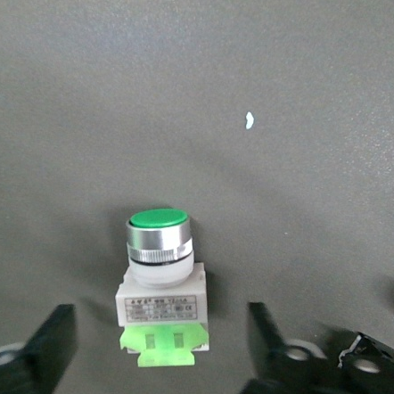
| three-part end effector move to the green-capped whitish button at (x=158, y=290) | 0 mm left / 28 mm up / 22 mm back |
